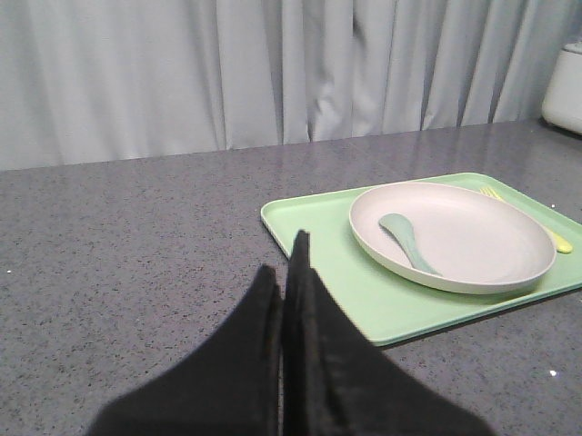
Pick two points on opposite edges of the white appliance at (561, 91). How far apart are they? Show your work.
True span ≈ 15.7 cm
Edges: (561, 49), (561, 126)
Span in the image = 126 - 49 = 77 px
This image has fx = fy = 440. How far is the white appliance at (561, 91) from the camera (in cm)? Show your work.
Depth = focal length * true span / span in the image = 440 * 15.7 / 77 = 89.7 cm
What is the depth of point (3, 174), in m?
0.67
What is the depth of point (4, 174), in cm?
66.8
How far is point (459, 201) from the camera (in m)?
0.60
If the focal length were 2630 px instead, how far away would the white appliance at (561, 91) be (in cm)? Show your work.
Depth = focal length * true span / span in the image = 2630 * 15.7 / 77 = 536.2 cm
